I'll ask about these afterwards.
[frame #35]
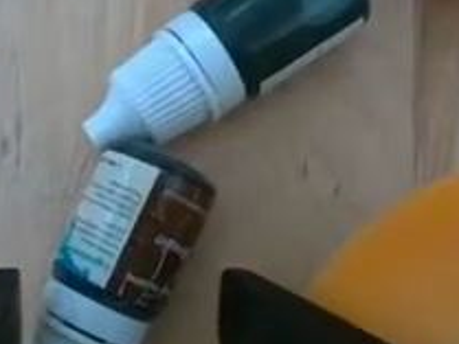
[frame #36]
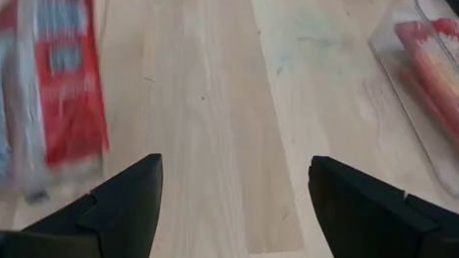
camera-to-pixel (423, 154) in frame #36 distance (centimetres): 34.2
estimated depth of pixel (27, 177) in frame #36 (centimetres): 17.7
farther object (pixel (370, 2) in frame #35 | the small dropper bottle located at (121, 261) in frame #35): pixel (370, 2) in frame #35
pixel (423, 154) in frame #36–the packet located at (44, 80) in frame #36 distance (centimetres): 35.1
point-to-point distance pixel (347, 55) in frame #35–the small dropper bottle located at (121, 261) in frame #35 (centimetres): 5.7
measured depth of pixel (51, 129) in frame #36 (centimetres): 17.8
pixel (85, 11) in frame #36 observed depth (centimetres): 19.6
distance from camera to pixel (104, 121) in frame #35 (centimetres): 11.9
